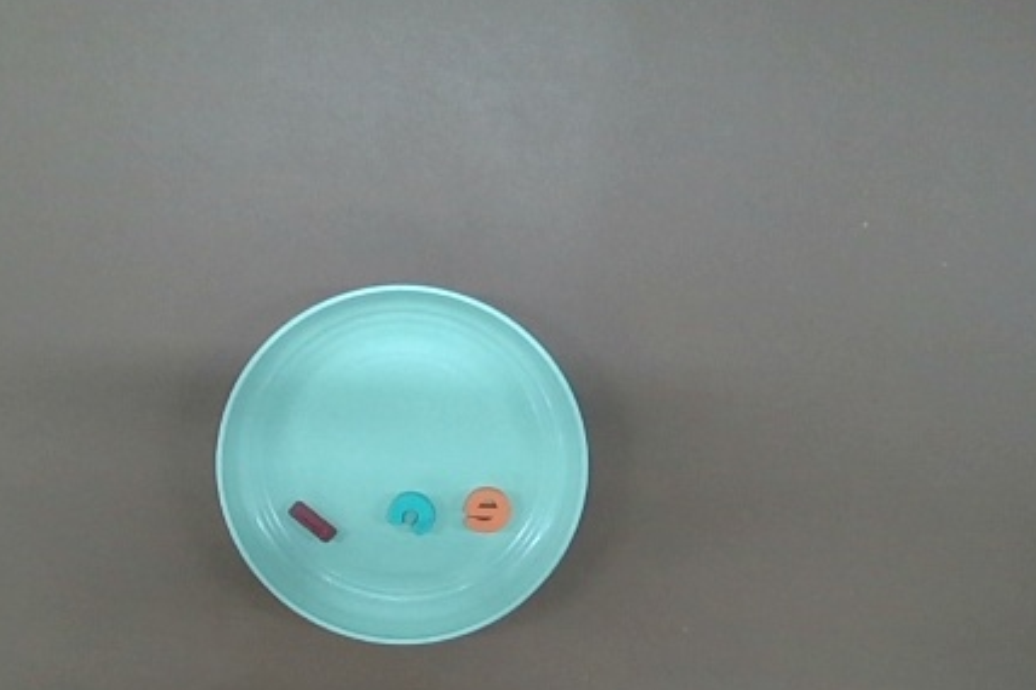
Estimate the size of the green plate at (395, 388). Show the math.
Real size ~ 19.7 cm
Edge pixels: (216, 464), (586, 464)
Size in the image = 586 - 216 = 370 px
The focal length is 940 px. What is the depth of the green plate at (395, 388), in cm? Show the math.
Depth = focal length * real size / size in the image = 940 * 19.7 / 370 = 50.0 cm
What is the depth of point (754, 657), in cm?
55.0
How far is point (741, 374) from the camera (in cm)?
51.3
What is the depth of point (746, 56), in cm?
47.5
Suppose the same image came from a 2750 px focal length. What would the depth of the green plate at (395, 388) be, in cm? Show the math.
Depth = focal length * real size / size in the image = 2750 * 19.7 / 370 = 146.4 cm
